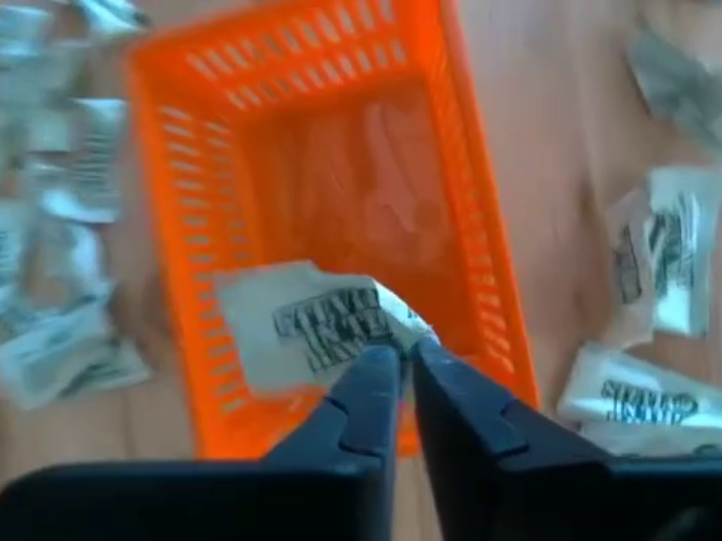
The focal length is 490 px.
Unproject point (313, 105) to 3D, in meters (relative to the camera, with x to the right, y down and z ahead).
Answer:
(-0.020, -0.071, 0.211)

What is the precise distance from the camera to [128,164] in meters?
0.234

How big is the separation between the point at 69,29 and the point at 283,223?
14.9cm

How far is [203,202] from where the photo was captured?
0.190 metres

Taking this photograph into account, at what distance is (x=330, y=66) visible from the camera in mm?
193

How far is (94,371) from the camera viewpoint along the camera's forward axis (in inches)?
9.00

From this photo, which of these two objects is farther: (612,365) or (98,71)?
(98,71)

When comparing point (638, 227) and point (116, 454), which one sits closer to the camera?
point (638, 227)

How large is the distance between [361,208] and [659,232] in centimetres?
11.5

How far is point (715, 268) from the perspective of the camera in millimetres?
183

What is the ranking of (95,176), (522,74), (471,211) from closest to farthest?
(471,211) < (522,74) < (95,176)

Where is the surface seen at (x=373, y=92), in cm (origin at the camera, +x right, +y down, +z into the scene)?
(0.5, -7.5, 20.6)

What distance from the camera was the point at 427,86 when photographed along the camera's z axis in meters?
0.201

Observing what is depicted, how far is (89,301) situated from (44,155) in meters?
0.079

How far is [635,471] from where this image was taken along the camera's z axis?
0.035 m

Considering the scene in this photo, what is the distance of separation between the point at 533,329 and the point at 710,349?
6.5cm

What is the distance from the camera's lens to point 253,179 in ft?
0.715

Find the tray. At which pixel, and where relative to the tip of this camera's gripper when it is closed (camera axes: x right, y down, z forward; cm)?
[212,90], offset (-6.9, -9.0, 8.4)
